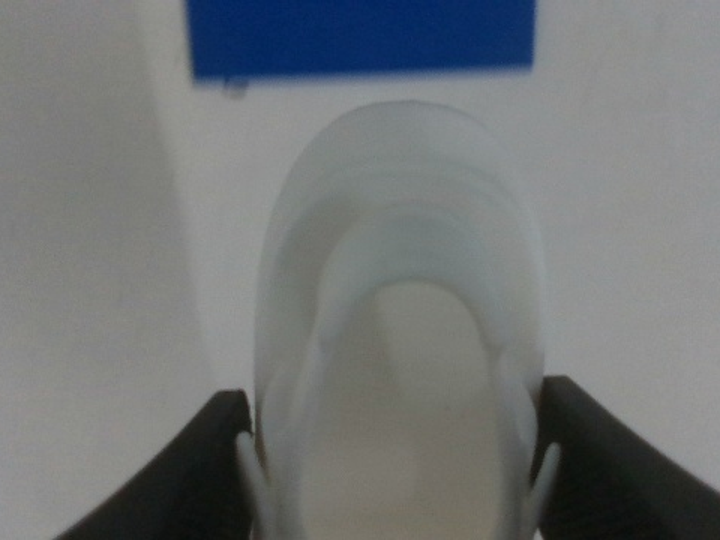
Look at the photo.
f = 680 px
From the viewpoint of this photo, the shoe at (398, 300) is 125 mm away.
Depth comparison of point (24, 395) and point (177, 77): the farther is point (24, 395).
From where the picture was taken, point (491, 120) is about 209 mm away.
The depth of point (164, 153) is 220 mm.
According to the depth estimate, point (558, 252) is 219 mm from the camera.
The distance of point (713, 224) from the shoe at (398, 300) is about 138 mm.
